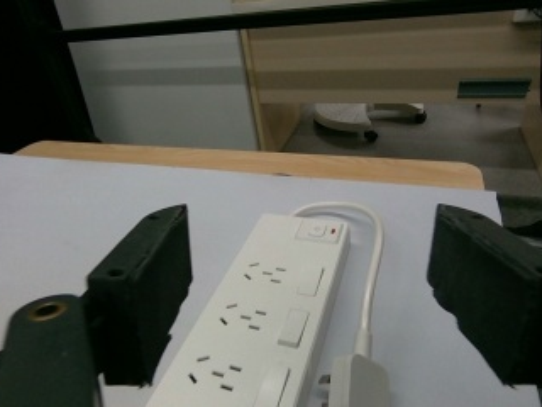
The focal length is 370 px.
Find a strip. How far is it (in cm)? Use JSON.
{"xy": [259, 331], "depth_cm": 24.6}
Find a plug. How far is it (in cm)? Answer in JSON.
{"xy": [356, 382], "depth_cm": 19.9}
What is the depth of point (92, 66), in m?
1.70
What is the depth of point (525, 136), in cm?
167.5
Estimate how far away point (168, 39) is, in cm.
152.3
